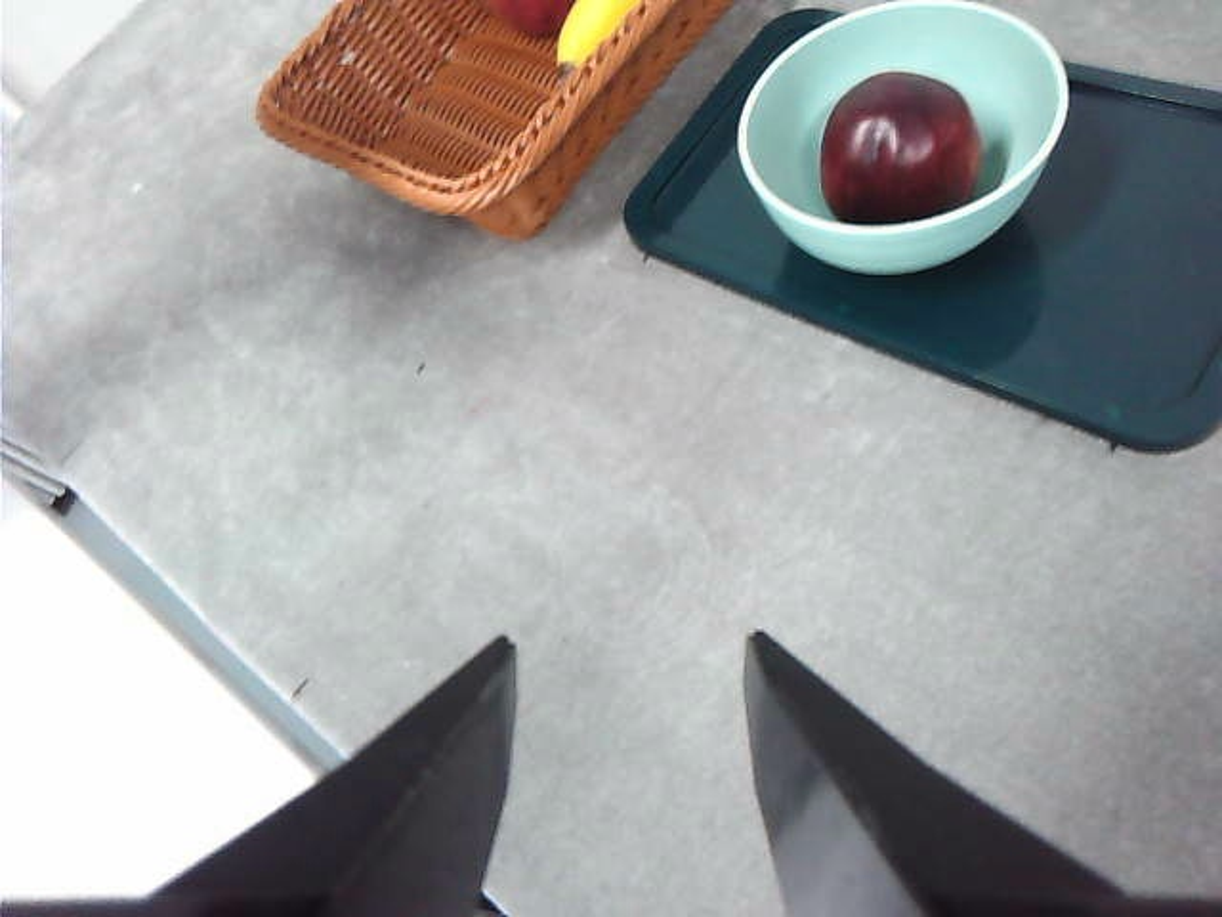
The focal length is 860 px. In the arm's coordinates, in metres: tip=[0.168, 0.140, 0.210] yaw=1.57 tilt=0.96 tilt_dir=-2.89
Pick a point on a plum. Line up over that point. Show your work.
Plum: at (898, 148)
Spot straight below the gripper: (824, 842)
Offset right in the image ~ 0.062 m
Offset up in the image ~ 0.228 m
Image right, in the arm's axes = (cos(yaw), sin(yaw)) = (cos(1.57), sin(1.57)) = (0.001, 1.000)
Image up, in the arm's axes = (-sin(yaw), cos(yaw)) = (-1.000, 0.001)
Move = offset right * image right + offset up * image up = 0.062 * (0.001, 1.000) + 0.228 * (-1.000, 0.001) = (-0.228, 0.062) m
New position = tip + move = (0.168, 0.140) + (-0.228, 0.062) = (-0.060, 0.202) m
Length of the move = sqrt((-0.228)**2 + 0.062**2) = 0.236 m
Lined up before moving (within 0.02 m)? 0.236 >= 0.02, so no
